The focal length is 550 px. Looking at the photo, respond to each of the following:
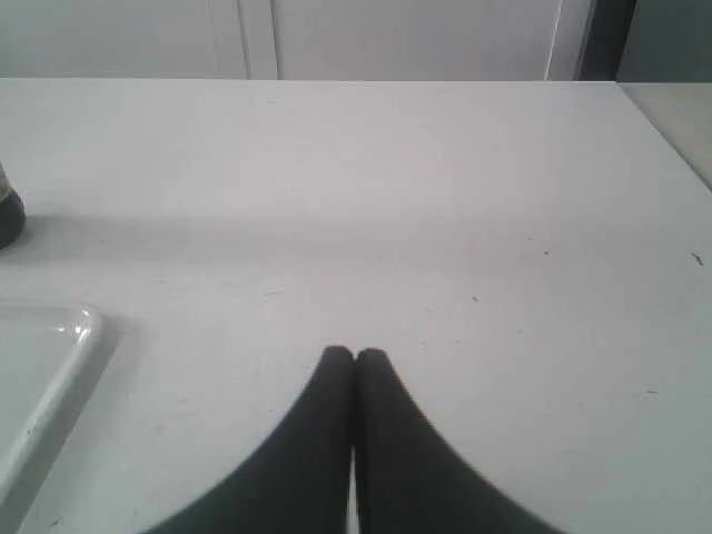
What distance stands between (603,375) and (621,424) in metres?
0.033

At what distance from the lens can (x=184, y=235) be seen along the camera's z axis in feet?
1.414

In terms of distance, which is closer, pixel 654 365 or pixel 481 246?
pixel 654 365

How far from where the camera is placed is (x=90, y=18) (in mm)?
794

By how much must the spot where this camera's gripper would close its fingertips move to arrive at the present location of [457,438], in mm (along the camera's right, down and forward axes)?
(54, 69, 166)

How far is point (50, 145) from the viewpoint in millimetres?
556

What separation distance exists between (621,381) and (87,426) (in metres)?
0.295

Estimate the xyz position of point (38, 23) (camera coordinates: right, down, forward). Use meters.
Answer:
(-0.458, -0.319, 0.802)

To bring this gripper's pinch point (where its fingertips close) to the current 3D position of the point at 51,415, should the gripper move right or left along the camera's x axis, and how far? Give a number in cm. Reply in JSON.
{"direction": "left", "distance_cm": 15.9}

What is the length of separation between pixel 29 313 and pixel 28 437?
0.100 m

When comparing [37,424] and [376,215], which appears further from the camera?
[376,215]

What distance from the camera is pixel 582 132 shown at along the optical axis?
0.575 meters

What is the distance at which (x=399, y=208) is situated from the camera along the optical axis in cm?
46.2

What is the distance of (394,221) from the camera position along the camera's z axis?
0.445 metres

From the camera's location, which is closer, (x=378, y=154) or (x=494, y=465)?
(x=494, y=465)

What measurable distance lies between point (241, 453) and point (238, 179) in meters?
0.279

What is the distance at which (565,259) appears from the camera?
1.329 feet

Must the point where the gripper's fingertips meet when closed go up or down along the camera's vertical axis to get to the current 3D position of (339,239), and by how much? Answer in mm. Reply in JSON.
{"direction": "up", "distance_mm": 35}

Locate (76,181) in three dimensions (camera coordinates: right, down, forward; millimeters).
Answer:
(-250, -56, 497)

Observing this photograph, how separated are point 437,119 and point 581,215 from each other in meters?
0.213

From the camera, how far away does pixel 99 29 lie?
80.2 cm

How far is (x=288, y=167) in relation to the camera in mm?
519

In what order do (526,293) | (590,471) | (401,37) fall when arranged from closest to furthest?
(590,471)
(526,293)
(401,37)

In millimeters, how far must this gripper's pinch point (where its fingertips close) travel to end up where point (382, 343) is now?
222

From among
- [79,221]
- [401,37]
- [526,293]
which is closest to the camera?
[526,293]

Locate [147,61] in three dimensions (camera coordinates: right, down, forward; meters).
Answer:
(-0.309, -0.272, 0.825)

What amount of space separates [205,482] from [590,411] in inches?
8.04
